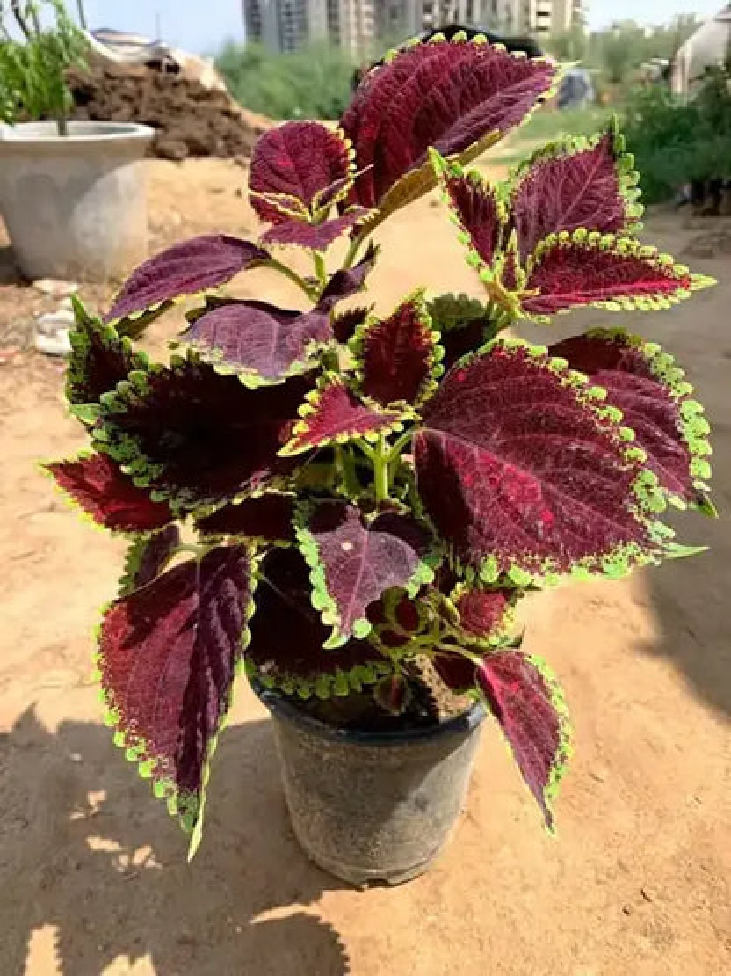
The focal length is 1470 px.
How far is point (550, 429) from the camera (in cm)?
95.8
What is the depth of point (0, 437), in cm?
229.5
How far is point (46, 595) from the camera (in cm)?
182.0
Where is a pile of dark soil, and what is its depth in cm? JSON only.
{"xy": [167, 109], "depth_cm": 474.9}
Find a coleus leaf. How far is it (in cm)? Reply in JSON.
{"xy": [178, 672], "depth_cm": 101.3}
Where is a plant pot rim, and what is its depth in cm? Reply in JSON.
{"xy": [361, 734], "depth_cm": 117.9}
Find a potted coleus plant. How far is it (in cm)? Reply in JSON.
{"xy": [380, 465], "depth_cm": 106.1}
